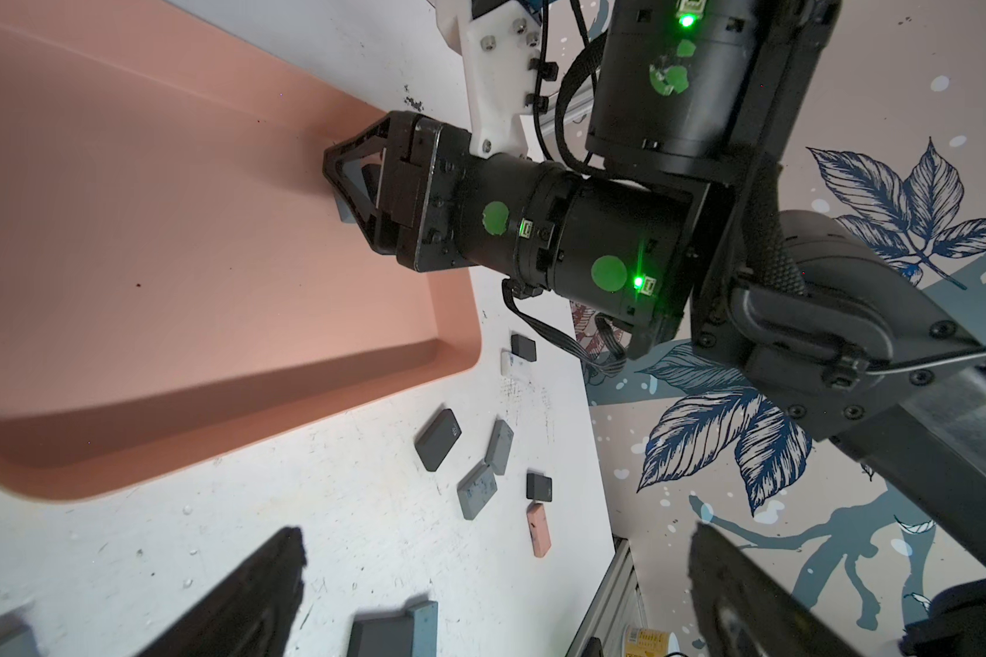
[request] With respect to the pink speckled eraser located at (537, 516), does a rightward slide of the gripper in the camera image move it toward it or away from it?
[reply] toward it
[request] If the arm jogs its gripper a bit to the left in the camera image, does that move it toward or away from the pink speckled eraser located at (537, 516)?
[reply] away from
